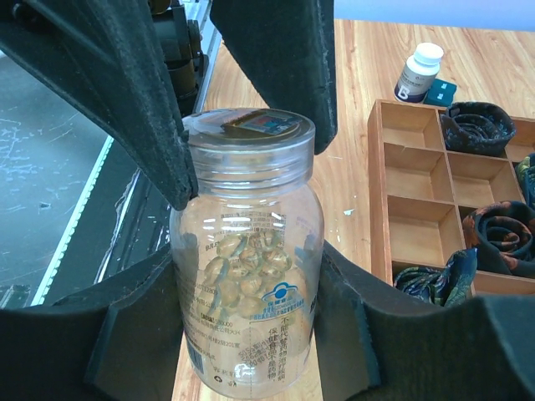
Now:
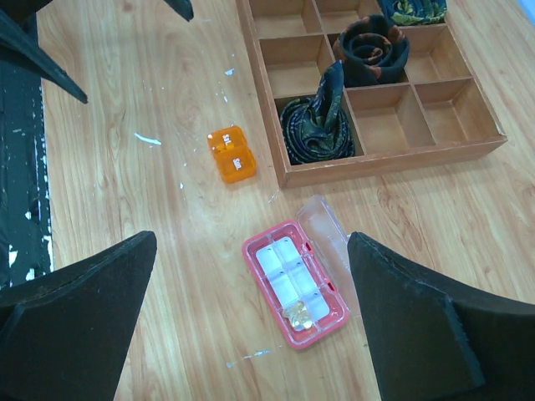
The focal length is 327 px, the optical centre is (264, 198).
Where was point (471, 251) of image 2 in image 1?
out of view
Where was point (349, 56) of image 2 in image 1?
[483, 241]
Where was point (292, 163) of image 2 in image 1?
hidden
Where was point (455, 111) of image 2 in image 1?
out of view
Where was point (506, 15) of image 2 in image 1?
out of view
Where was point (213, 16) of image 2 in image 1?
[344, 155]
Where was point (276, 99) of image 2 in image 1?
[393, 262]
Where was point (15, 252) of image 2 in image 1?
hidden
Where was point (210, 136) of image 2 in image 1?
hidden
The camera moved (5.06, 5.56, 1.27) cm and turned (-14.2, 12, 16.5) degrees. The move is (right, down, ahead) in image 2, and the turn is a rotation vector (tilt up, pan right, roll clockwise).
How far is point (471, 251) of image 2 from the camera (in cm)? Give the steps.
Match in image 1: out of view, so can't triangulate
Depth by eye ≈ 36.4 cm
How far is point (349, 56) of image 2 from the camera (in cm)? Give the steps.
Match in image 1: (483, 241)
Lens distortion: small
Corrected for the turn = (483, 241) rotated by (14.2, -12, -16.5) degrees = (390, 111)
Disparity in y = 111 - 56 = 55 px
Pixels from centre = 111 - 198 = -87 px
Depth = (focal length * move down - pixels from centre * move ahead) / disparity = (327 * 5.56 - (-87) * 1.27) / 55 = (1818.12 - (-110.49)) / 55 = 1928.61 / 55 = 35.1 cm
